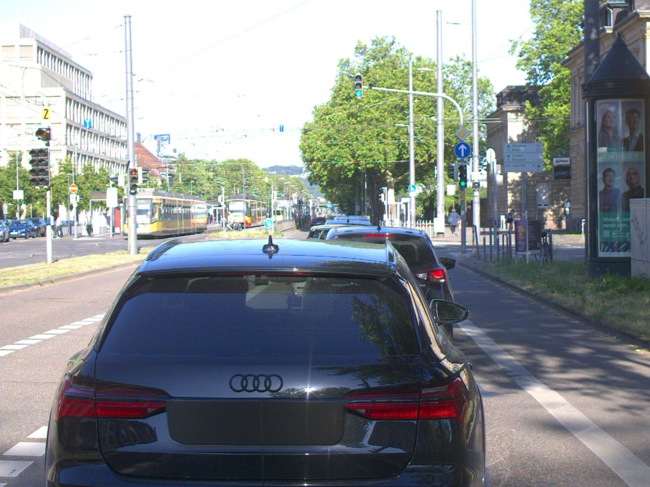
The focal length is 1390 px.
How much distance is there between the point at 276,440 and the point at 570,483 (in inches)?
140

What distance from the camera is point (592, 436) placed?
1004cm

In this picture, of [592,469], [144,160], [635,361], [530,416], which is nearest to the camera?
[592,469]

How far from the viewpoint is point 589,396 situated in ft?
40.1

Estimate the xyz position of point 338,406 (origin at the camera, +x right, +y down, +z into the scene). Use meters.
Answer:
(0.05, 0.60, 5.19)

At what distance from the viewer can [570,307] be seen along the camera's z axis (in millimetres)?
23465

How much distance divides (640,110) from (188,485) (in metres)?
26.0

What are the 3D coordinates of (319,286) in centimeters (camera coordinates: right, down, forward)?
(-2, 17, 560)

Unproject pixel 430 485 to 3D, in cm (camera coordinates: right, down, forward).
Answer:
(39, 89, 515)

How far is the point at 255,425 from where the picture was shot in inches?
205

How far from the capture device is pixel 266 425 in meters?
5.20

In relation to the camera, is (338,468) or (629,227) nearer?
(338,468)

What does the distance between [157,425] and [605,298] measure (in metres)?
18.7

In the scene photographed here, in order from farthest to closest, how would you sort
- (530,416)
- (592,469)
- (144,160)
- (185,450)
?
1. (144,160)
2. (530,416)
3. (592,469)
4. (185,450)

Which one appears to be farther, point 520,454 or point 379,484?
point 520,454

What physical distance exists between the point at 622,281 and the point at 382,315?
21450 millimetres

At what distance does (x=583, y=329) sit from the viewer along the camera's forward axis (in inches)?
795

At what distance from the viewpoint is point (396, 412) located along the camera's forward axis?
17.1 feet

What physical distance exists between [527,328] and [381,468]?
600 inches

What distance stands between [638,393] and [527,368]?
2403 mm

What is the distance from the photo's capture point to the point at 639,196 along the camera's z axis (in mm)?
29905

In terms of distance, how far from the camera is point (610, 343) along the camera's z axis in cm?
1795

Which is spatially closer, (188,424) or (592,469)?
(188,424)
